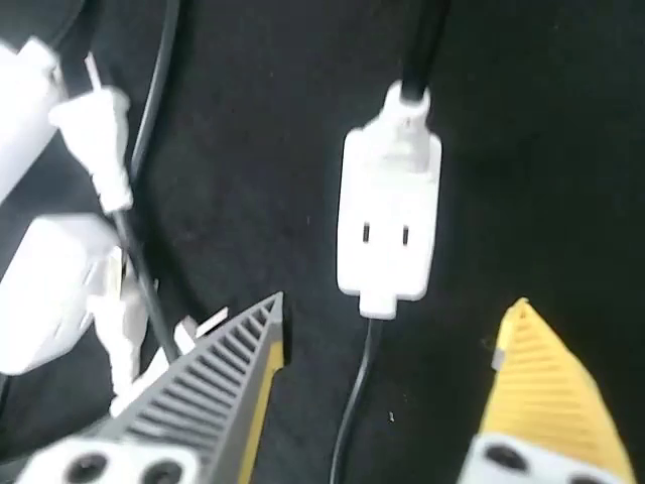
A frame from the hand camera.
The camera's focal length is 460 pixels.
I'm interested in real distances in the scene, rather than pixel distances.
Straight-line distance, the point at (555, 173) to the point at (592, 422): 3.7 inches.
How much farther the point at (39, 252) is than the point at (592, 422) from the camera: 2.5 inches.
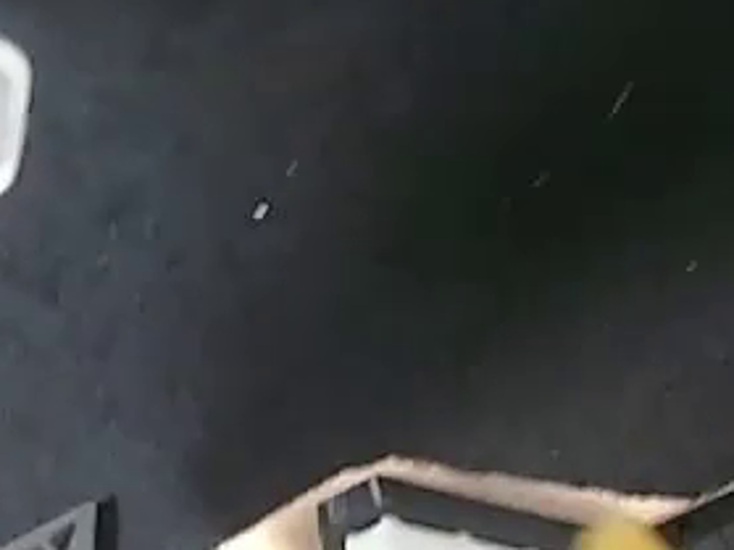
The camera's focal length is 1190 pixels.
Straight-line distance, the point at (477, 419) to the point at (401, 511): 0.8 inches.
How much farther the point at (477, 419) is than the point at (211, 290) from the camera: 1.2 inches.
